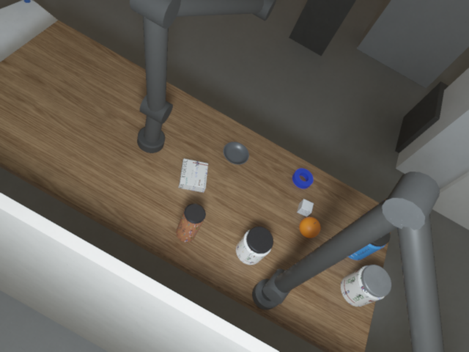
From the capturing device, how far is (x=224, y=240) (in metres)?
1.033

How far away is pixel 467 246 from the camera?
7.826 feet

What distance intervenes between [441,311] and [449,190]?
2.308ft

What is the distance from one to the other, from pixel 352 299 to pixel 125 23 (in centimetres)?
225.2

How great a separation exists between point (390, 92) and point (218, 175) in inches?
90.66

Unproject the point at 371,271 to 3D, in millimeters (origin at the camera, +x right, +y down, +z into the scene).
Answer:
(355, 248, 981)

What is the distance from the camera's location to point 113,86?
1185mm

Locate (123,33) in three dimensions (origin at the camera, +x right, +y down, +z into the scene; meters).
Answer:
(-0.720, -0.925, 2.453)

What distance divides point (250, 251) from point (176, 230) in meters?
0.198

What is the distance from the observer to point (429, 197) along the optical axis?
49.1 centimetres

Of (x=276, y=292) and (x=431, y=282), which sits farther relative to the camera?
(x=276, y=292)

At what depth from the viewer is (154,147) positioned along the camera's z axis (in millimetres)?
1078

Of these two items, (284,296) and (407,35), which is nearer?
(284,296)

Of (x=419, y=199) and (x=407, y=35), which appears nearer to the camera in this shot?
(x=419, y=199)

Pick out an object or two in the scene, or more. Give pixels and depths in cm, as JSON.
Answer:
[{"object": "can", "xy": [190, 222], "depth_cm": 89.0}]

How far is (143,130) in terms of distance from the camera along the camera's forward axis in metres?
1.093

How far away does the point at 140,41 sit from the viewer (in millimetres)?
2460

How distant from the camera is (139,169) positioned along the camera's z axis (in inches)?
42.04
